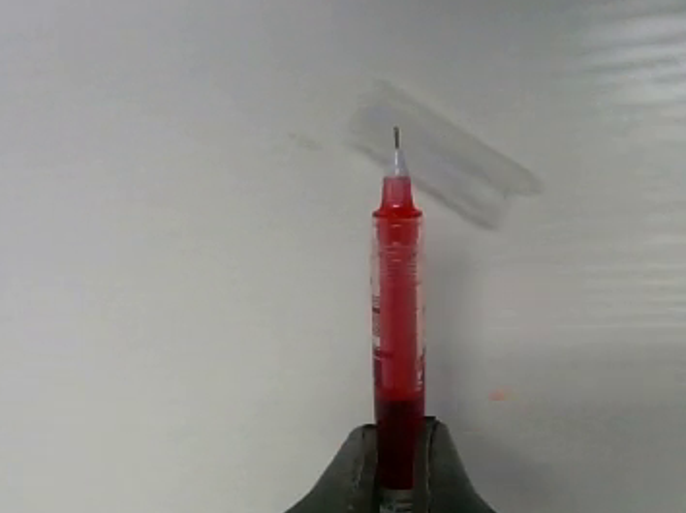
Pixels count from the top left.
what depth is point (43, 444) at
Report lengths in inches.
About 9.0 in
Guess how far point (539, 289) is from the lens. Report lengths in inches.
About 6.6 in
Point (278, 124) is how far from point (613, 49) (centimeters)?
About 8.0 cm
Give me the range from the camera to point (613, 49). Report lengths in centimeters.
About 16.0 cm
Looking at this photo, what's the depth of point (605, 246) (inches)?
About 6.3 in
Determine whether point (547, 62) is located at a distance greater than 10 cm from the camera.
Yes
